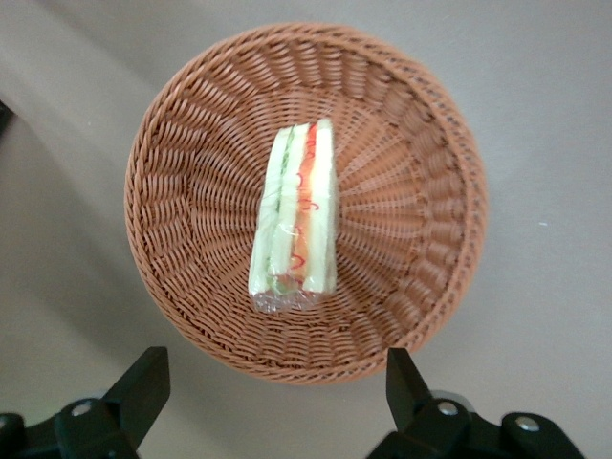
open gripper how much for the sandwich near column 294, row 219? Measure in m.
0.053m
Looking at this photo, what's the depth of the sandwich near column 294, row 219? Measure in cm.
24.6cm
